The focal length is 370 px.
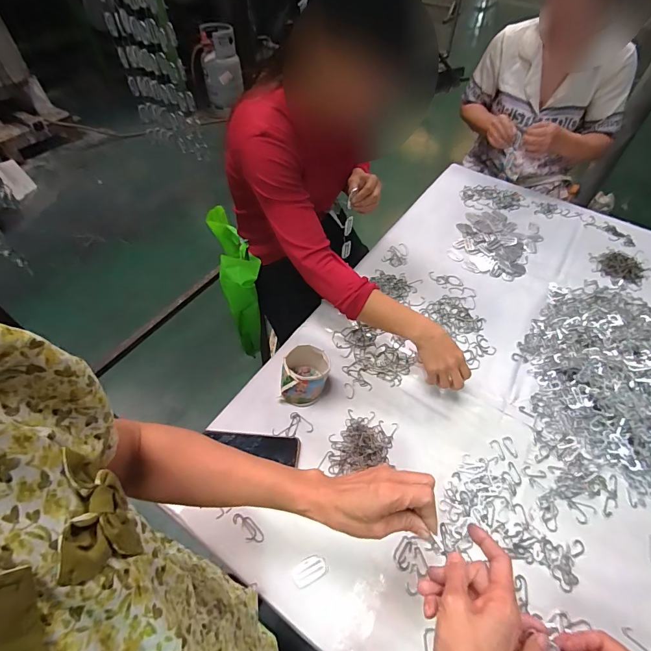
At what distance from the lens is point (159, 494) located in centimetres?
38.4

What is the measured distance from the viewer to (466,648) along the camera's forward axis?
25.8 centimetres

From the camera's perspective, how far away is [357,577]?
529 mm

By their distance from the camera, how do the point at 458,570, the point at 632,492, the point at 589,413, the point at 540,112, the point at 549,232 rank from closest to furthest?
the point at 458,570 → the point at 632,492 → the point at 589,413 → the point at 549,232 → the point at 540,112

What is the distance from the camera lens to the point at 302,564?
537 millimetres

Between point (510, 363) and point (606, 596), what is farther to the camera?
point (510, 363)

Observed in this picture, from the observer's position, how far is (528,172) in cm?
124.7

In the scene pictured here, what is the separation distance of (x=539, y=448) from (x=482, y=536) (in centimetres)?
36.3

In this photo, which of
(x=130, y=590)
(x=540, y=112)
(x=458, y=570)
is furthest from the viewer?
(x=540, y=112)

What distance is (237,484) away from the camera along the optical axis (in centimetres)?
38.8

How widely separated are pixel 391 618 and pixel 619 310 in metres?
0.800

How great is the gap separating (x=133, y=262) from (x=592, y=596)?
88.98 inches

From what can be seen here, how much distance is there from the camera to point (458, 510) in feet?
1.877

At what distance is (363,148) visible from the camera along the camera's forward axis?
68.2cm

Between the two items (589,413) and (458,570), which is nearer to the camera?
(458,570)

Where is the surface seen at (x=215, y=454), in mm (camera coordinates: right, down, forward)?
(-116, 136, 403)

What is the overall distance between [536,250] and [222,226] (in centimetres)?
84.3

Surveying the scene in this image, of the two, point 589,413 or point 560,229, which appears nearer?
point 589,413

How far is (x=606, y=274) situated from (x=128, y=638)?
3.663ft

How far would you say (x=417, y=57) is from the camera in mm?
518

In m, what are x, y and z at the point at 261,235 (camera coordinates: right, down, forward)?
(-0.149, -0.215, 0.883)

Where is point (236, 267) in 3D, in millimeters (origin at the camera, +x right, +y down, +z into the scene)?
(-210, -140, 891)

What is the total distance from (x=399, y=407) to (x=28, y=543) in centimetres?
55.7
